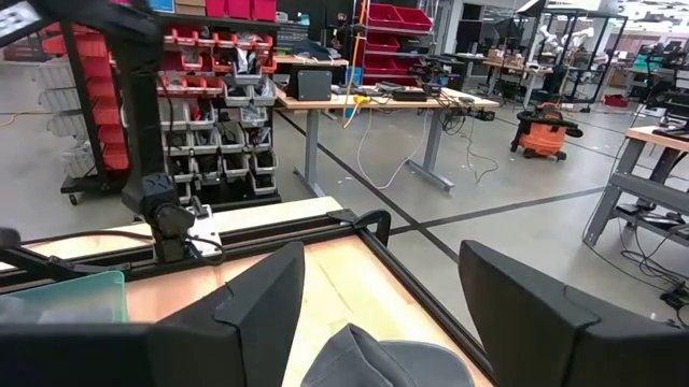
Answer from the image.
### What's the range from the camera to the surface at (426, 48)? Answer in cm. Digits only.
510.7

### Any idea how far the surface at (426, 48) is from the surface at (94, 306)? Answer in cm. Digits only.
539.5

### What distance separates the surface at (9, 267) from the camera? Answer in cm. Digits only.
55.5

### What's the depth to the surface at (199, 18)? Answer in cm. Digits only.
183.6

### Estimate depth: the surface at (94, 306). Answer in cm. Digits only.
49.9

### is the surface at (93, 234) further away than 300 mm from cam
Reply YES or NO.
YES

